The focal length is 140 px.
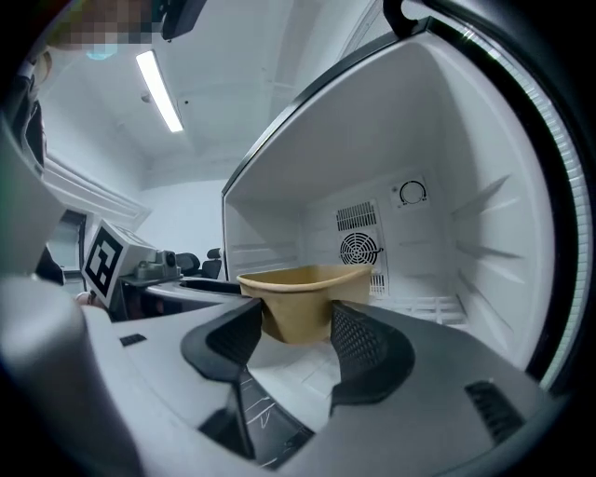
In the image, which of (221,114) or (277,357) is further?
(221,114)

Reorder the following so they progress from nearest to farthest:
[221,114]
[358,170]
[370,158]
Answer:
[370,158] < [358,170] < [221,114]

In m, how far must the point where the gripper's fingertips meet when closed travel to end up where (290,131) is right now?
0.165

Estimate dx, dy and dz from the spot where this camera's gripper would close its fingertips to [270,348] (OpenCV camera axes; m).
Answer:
(-0.058, 0.219, 0.174)

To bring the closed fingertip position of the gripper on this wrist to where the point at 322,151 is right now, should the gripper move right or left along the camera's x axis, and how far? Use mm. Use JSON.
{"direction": "right", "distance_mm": 38}

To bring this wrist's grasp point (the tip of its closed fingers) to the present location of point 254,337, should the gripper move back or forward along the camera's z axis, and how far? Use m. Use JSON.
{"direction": "back", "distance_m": 0.024}

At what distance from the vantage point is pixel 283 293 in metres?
0.092

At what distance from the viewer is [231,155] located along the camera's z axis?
256.1 centimetres

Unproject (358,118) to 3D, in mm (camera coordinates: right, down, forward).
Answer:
(60, -114, 108)

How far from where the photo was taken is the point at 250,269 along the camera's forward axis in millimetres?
301

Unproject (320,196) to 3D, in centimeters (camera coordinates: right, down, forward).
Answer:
(5.4, -9.2, 31.8)

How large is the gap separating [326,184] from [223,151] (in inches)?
128.59

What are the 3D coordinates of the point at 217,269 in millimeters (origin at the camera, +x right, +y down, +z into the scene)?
(-1207, 514, 1915)

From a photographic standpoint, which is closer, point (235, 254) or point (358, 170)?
point (358, 170)

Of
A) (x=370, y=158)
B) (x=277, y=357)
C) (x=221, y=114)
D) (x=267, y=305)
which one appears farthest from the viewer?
(x=221, y=114)

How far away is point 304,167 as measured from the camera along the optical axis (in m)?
0.192

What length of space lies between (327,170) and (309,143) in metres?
0.063

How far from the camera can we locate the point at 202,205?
90.16 inches

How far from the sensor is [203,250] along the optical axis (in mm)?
2187

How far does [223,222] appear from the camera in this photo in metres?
0.286

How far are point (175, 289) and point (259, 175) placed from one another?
187 mm

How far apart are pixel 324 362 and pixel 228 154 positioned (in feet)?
11.173

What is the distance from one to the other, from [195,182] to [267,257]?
117.35 inches

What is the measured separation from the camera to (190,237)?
2.157m

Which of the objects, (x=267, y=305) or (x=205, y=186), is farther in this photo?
(x=205, y=186)

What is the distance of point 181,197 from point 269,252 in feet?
9.735

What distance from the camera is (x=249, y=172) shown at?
0.201 metres
